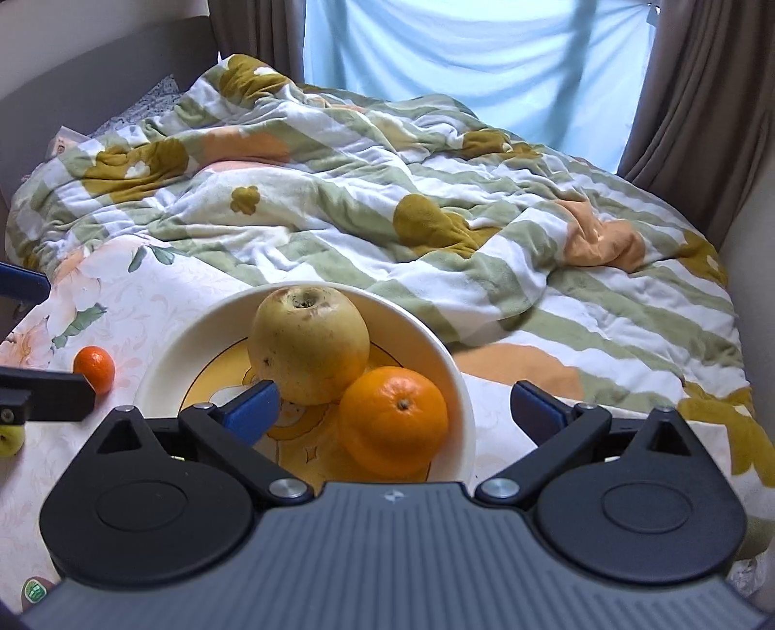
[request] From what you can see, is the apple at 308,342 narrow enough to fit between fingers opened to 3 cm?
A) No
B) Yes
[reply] A
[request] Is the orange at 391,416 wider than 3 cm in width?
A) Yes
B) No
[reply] A
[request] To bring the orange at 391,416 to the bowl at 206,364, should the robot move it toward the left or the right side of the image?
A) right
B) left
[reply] B
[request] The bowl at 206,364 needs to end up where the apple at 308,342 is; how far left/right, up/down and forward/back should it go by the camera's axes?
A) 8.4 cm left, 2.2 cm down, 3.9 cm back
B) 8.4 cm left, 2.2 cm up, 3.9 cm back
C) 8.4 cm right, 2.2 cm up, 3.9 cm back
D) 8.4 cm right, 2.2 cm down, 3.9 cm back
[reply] C
